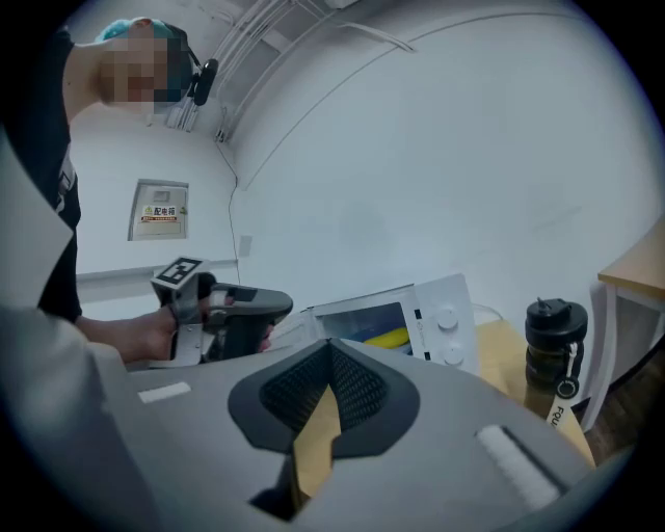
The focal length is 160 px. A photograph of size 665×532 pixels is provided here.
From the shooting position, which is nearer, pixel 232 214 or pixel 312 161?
pixel 312 161

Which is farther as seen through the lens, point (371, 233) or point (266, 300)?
point (371, 233)

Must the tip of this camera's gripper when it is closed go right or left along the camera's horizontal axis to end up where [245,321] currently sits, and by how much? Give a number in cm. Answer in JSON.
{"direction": "left", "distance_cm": 10.0}

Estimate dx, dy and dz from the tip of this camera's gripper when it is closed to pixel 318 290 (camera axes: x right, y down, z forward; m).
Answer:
(-0.064, 0.097, 0.743)

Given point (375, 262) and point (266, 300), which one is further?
point (375, 262)

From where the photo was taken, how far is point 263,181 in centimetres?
113.6

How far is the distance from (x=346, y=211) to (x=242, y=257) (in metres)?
1.053

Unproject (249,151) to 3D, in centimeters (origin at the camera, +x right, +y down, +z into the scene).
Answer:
(-81.4, -111.9, 127.4)

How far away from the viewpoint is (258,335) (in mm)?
188

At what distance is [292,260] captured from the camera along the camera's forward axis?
0.964 meters

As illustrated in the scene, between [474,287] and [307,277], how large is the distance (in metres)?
0.786

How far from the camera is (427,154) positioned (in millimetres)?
484

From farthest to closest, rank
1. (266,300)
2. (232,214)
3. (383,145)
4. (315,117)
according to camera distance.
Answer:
(232,214) → (315,117) → (383,145) → (266,300)

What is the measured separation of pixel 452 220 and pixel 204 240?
1576 mm

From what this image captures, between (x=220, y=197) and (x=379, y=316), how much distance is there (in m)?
1.645

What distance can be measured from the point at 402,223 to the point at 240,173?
1670mm

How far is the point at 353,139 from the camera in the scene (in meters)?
0.660

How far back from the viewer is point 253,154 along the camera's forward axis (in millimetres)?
1236

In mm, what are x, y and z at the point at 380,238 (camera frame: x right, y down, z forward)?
(204, -102, 630)

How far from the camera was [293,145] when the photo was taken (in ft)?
2.995

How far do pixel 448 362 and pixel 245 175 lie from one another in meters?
1.842

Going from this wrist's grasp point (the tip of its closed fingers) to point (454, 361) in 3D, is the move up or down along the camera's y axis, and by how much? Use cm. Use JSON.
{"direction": "down", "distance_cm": 13.3}

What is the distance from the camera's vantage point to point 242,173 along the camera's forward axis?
1.357 metres

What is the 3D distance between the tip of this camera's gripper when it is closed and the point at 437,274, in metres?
0.561

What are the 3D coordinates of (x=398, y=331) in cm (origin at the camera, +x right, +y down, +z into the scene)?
(20.9, 21.5, 44.6)

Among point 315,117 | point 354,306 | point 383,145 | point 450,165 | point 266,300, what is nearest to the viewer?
point 266,300

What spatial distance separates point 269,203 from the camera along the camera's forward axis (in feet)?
3.577
